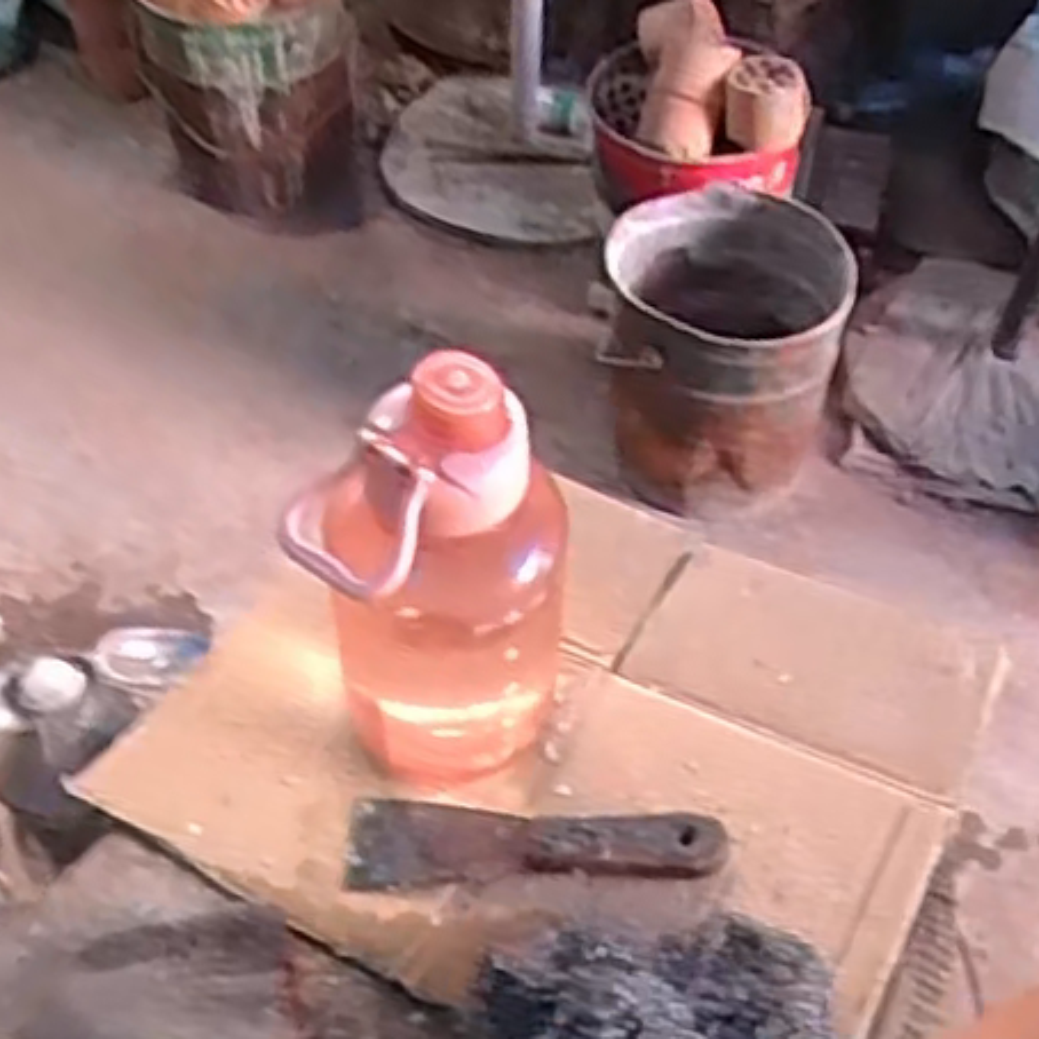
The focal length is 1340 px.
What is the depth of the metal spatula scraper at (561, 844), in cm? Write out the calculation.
Endpoints: (349, 844), (730, 844)
Real size ≈ 18.5 cm
Apparent size = 730 - 349 = 381 px
Depth = focal length * real size / apparent size = 1340 * 18.5 / 381 = 65.1 cm
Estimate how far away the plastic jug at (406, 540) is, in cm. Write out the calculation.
Endpoints: (436, 350), (433, 780)
Real size ≈ 19.7 cm
Apparent size = sqrt((436 - 433)^2 + (780 - 350)^2) = 430 px
Depth = focal length * real size / apparent size = 1340 * 19.7 / 430 = 61.4 cm
